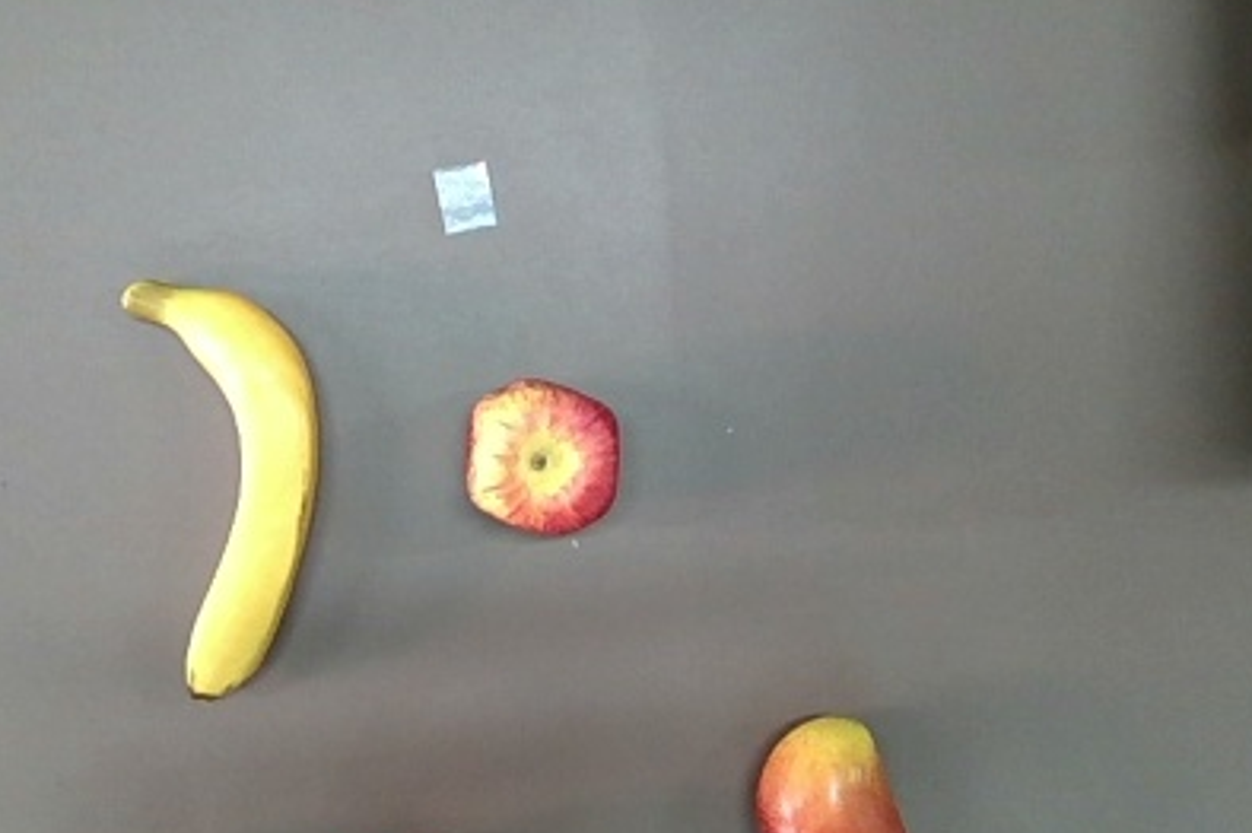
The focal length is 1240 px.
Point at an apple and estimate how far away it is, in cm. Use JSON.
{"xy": [541, 437], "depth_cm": 51.4}
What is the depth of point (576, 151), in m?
0.568
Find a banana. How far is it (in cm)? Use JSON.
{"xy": [233, 335], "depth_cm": 54.2}
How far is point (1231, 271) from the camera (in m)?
0.576
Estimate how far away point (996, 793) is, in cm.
59.0
